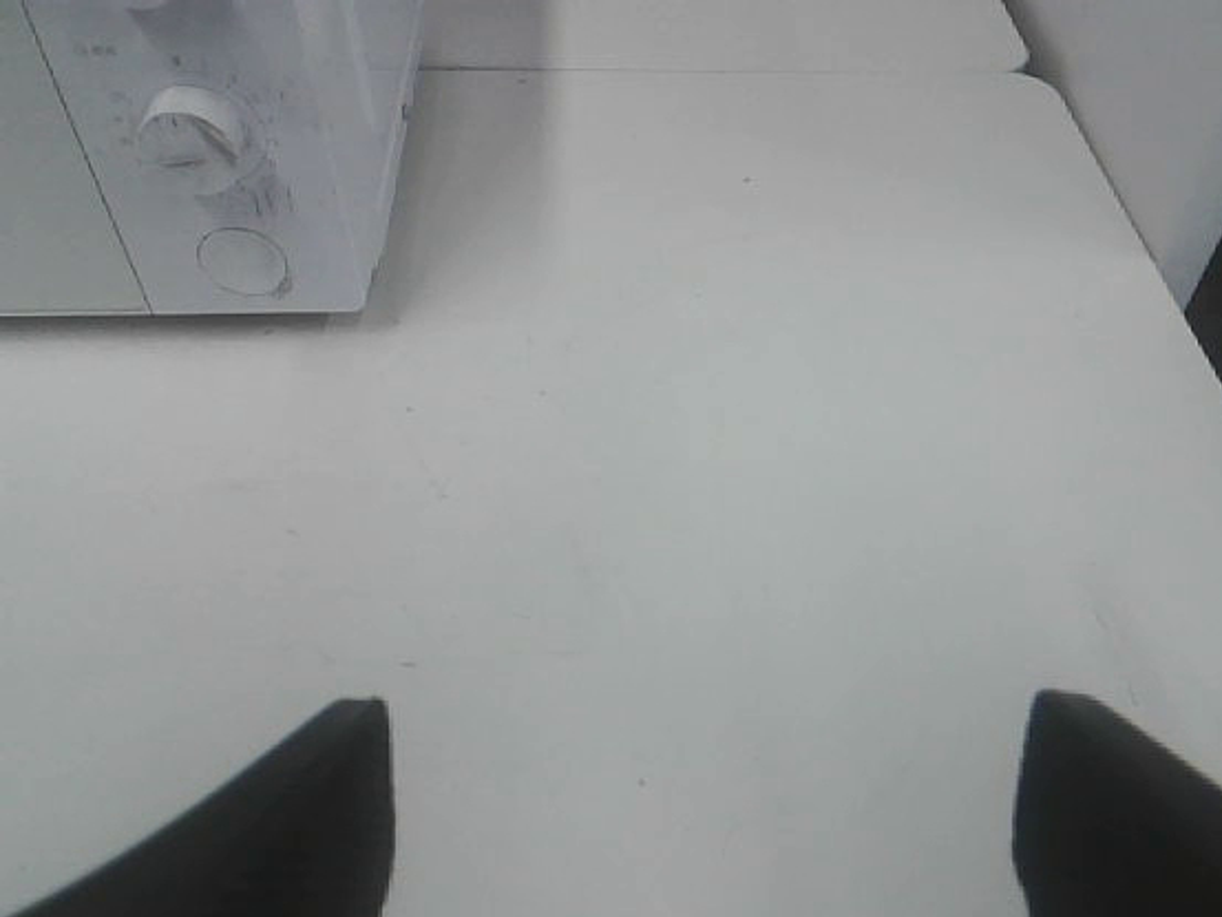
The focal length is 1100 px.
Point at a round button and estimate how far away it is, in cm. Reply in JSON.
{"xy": [244, 259], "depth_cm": 47.5}
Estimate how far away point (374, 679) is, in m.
0.404
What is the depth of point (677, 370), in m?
0.516
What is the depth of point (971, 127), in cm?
66.4
